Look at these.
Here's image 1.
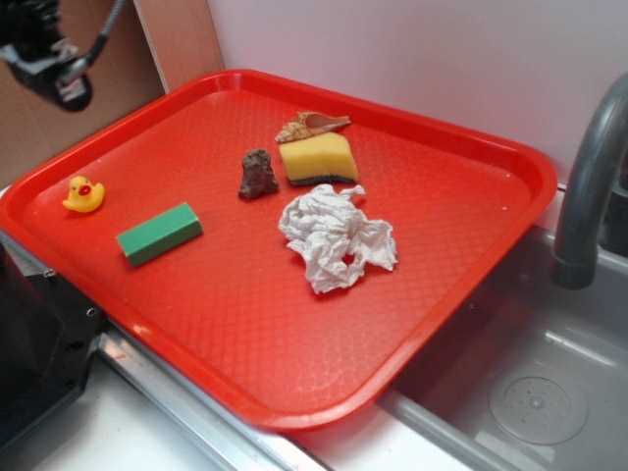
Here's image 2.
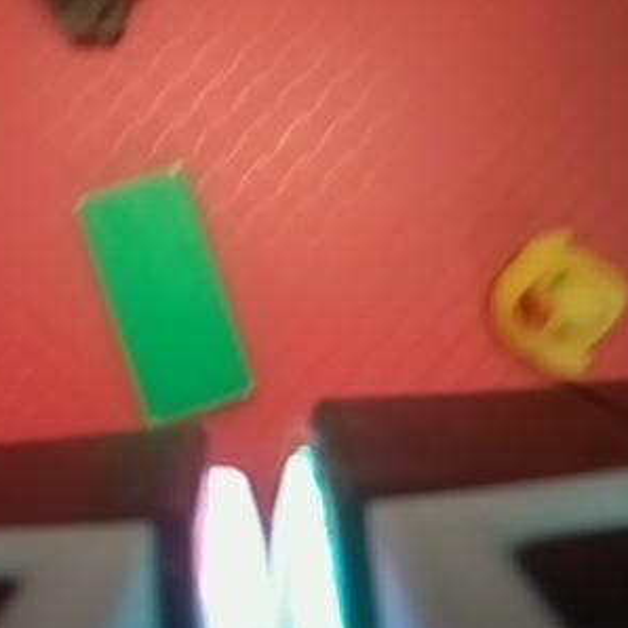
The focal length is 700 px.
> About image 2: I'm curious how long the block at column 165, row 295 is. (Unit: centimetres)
6.3 cm
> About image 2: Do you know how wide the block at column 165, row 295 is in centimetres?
3.0 cm
